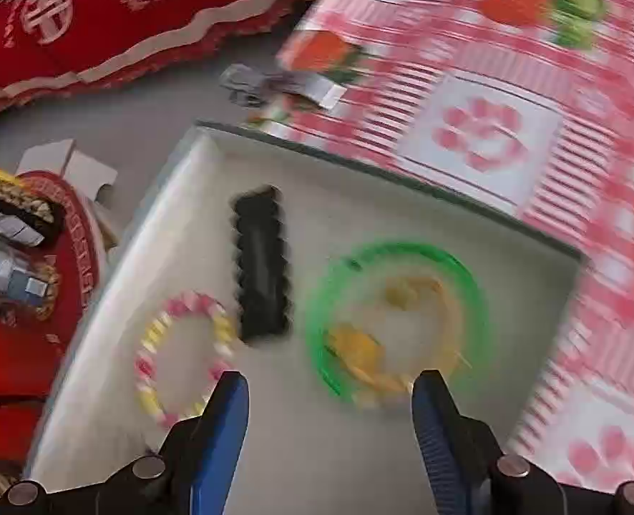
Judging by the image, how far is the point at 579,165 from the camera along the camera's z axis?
18.4cm

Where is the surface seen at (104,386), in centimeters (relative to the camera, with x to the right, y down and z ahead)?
(-12.8, 7.6, 23.4)

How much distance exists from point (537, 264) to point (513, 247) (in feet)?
0.04

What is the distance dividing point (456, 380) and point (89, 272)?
0.55m

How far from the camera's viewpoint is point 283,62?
27.0cm

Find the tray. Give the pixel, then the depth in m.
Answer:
(212, 229), 0.242 m

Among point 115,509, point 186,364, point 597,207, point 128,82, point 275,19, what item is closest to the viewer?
point 115,509

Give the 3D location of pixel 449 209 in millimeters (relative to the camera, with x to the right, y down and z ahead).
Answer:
(54, -20, 174)

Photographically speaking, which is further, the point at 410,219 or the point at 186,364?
the point at 186,364

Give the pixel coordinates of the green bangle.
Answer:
(398, 315)

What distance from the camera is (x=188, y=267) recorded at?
9.43 inches

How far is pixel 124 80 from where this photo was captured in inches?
45.41

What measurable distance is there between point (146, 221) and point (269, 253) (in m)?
0.07

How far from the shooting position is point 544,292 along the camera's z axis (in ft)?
0.54

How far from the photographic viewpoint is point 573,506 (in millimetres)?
64

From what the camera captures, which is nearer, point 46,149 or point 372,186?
point 372,186

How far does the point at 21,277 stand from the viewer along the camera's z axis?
513 millimetres

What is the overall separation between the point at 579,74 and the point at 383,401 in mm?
202

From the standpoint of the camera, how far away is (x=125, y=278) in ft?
0.75
